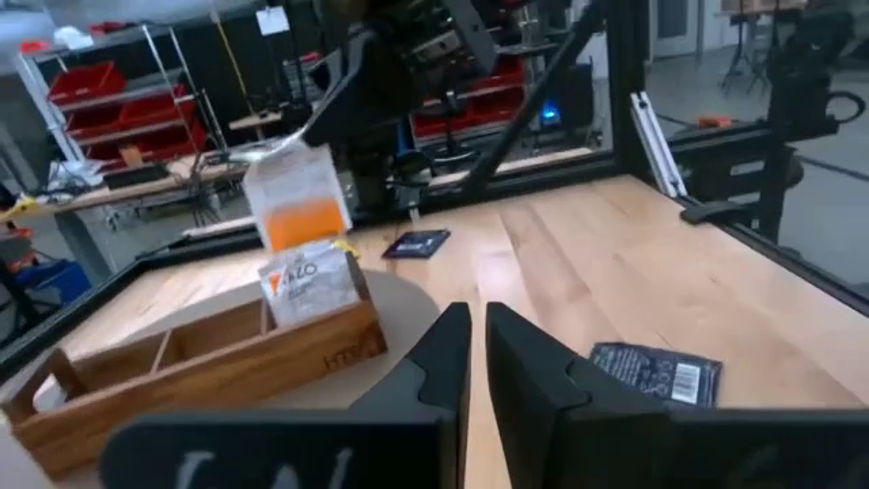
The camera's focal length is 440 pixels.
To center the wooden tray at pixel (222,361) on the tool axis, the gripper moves 0.16 m to the left and 0.12 m down.
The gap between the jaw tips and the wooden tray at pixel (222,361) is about 0.26 m.
